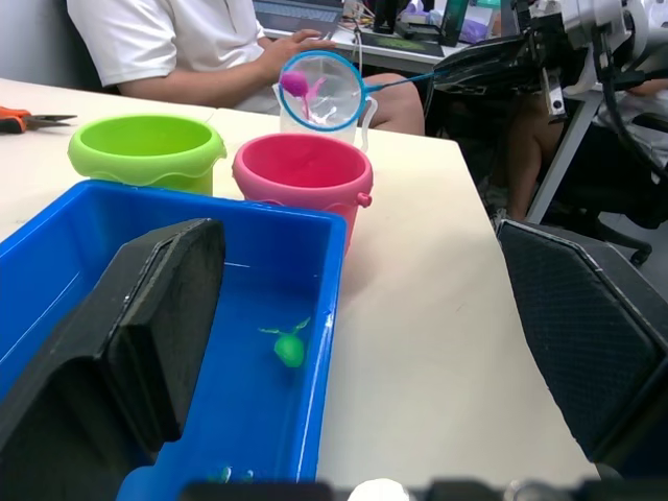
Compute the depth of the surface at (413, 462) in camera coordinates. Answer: 22.2 centimeters
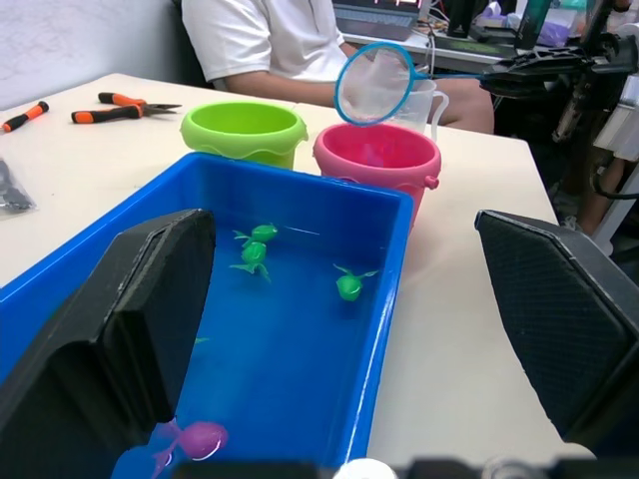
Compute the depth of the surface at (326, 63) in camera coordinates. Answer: 93.6 centimeters
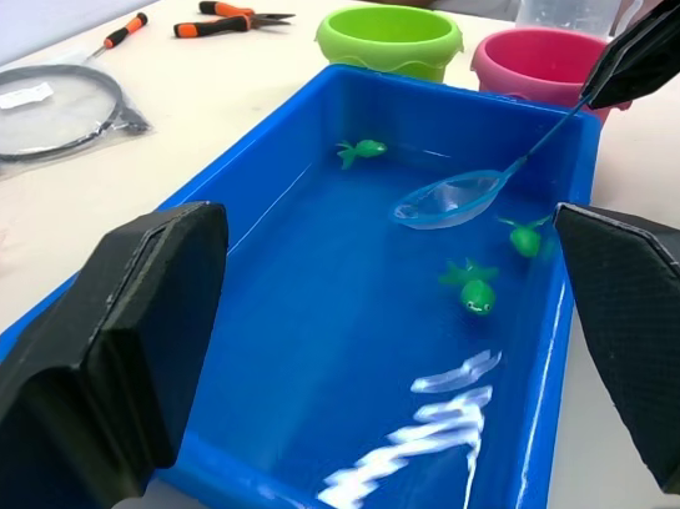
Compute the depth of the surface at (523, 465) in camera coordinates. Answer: 14.9 centimeters
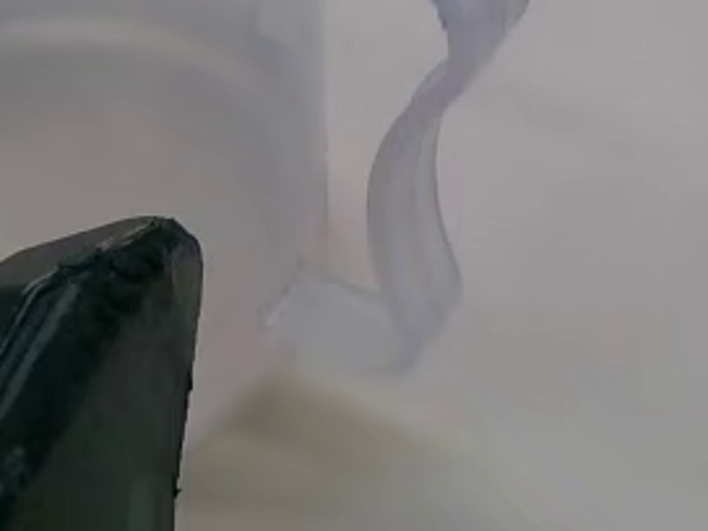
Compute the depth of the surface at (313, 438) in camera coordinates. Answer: 14.8 centimeters
